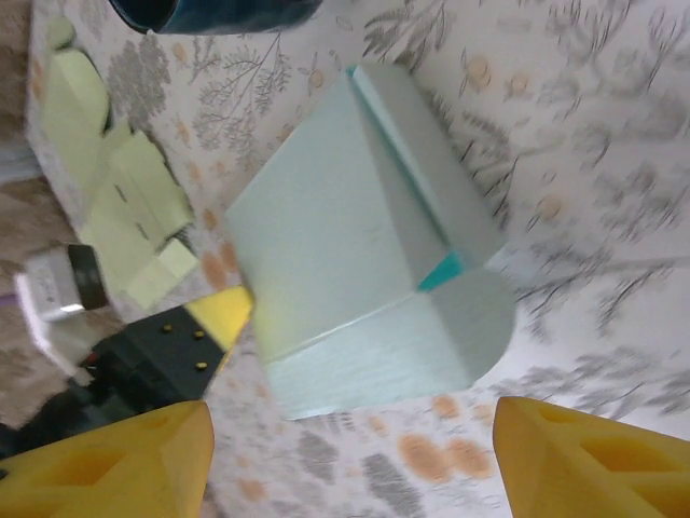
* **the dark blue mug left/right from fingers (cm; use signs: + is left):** 6.7
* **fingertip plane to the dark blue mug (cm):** 14.7
